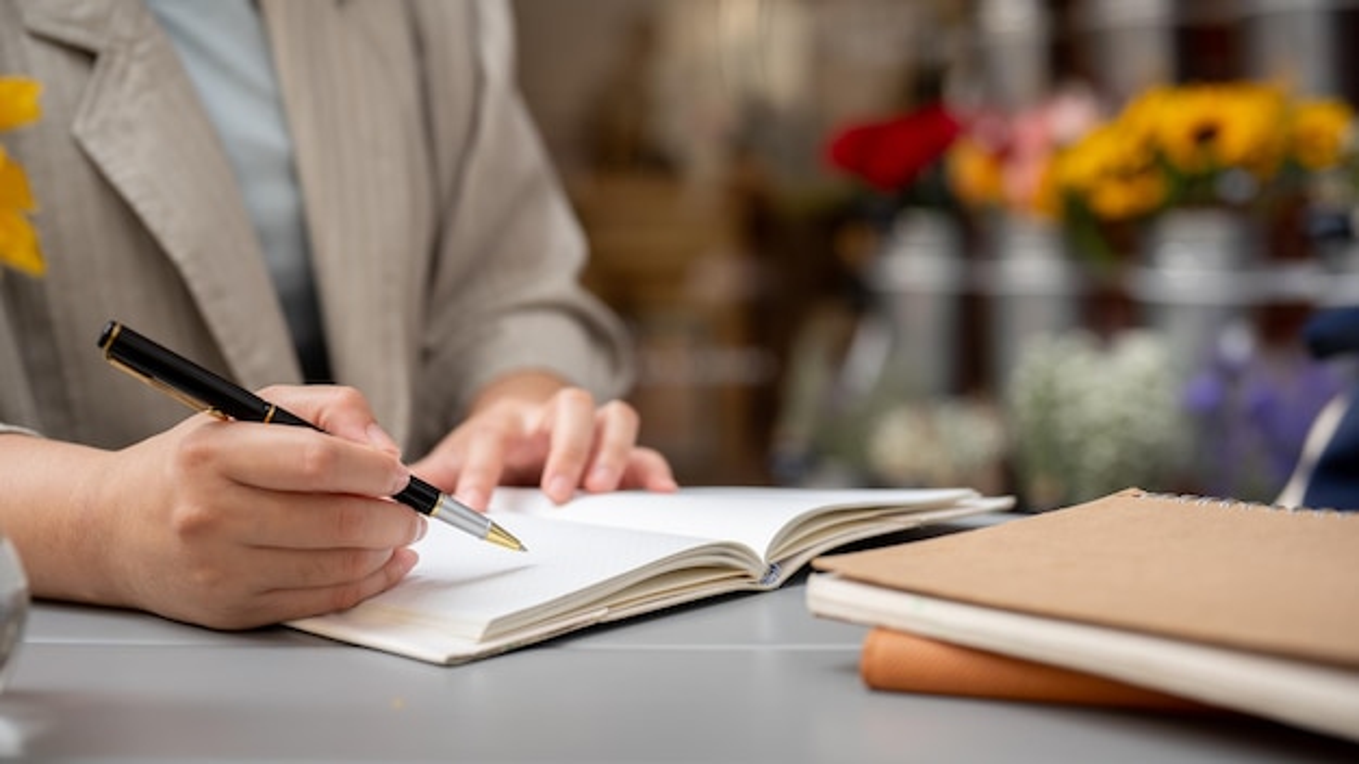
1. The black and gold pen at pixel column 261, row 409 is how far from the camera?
75.8cm
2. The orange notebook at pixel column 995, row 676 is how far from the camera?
69.8cm
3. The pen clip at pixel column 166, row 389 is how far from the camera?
74.7cm
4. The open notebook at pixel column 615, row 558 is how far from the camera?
81.4cm
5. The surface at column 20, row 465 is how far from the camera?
83.4cm
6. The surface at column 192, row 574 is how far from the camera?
77.4cm
